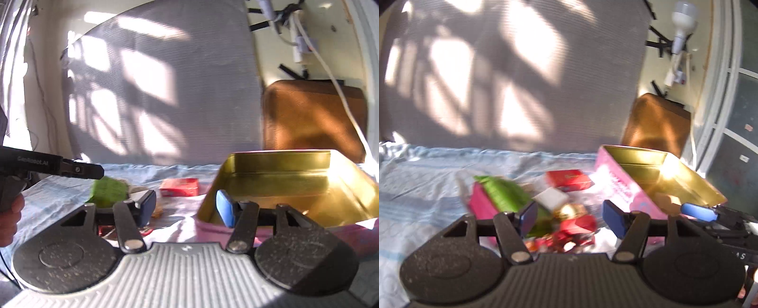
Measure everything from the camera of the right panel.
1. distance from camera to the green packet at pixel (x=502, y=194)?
225 millimetres from the camera.
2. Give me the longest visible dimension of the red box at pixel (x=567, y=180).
Maybe 100 millimetres.
